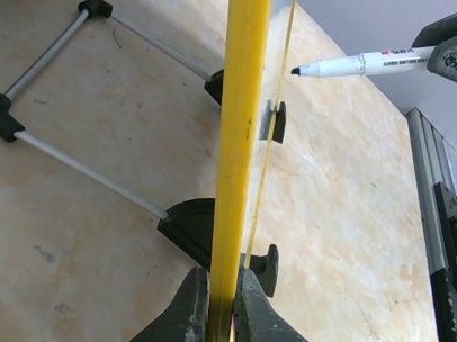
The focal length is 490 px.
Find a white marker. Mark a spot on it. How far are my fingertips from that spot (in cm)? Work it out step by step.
Where the fingertips would meet: at (220, 280), depth ≈ 14.9 cm
White marker: at (386, 62), depth ≈ 21.9 cm
Forward = object depth - fingertip depth = 21.9 - 14.9 = 7.0 cm
Right of the fingertips ≈ 7.5 cm
Down from the fingertips ≈ -8.9 cm
Total distance = √(forward² + right² + down²) = √(7.0² + 7.5² + (-8.9)²) = 13.6 cm
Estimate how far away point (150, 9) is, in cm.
38.7
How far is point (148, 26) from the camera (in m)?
0.37
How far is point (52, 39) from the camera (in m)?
0.29
